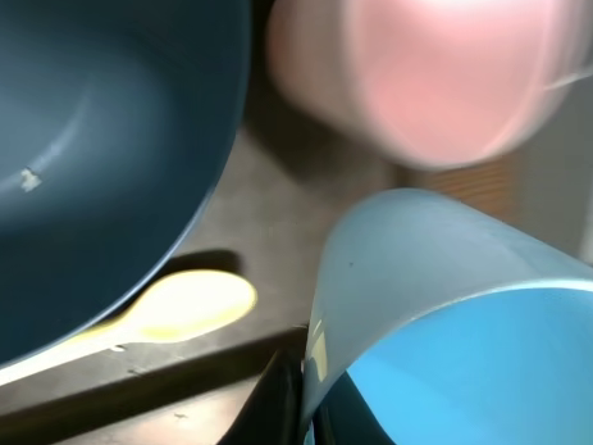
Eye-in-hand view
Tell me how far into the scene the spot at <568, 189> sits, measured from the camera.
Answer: About 21.8 centimeters
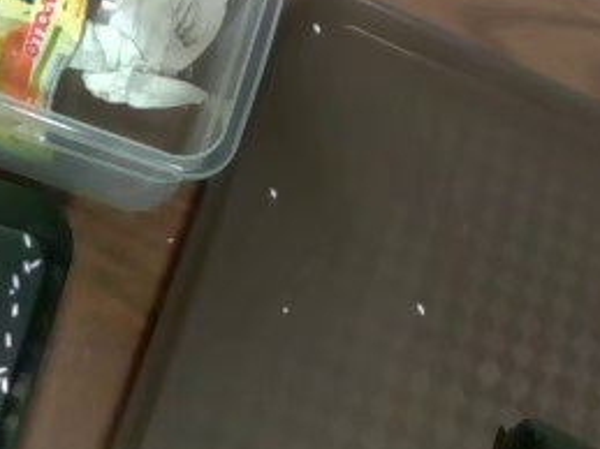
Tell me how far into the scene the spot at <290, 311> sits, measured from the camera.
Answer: About 39.0 centimeters
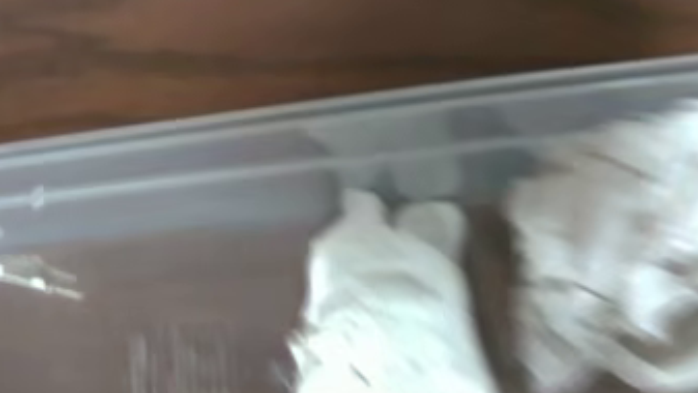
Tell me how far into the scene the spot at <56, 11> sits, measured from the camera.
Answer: About 30.2 centimeters
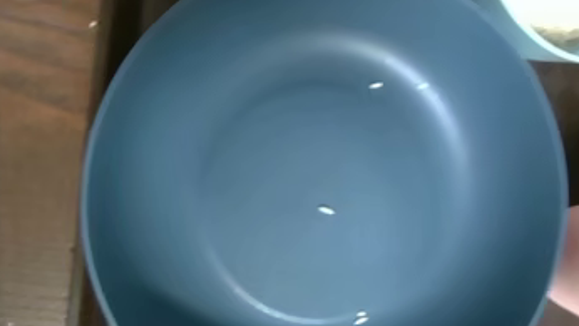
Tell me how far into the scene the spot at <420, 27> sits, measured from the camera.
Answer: About 24.7 centimeters
